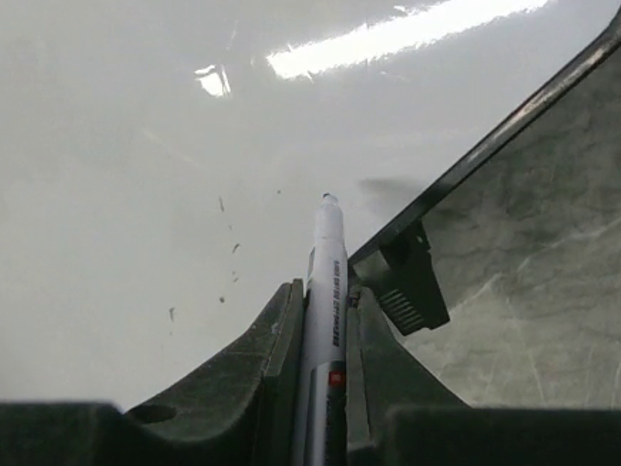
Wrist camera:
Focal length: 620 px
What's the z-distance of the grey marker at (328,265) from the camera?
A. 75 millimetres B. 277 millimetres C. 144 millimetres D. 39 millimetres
C.
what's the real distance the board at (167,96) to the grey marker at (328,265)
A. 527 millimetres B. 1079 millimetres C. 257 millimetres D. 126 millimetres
D.
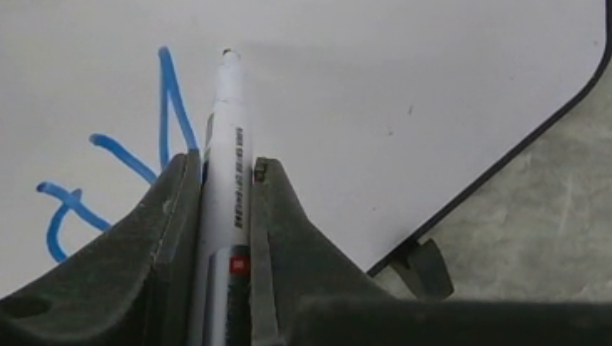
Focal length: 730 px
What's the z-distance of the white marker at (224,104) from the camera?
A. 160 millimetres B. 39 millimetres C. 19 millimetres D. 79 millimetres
A.
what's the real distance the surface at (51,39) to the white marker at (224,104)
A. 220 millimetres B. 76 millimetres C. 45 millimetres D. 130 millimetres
C.
